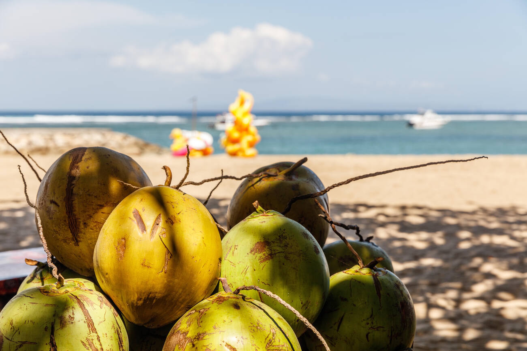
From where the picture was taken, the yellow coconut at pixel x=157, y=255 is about 95 centimetres away.
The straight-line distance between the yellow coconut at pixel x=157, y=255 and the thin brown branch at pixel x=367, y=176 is 34 centimetres.
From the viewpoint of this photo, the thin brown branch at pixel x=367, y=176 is 97 centimetres away.
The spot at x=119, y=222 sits 95 centimetres from the camera.
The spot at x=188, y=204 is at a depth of 96 centimetres.
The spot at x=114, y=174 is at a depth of 99 centimetres.
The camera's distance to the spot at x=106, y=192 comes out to 98 centimetres.
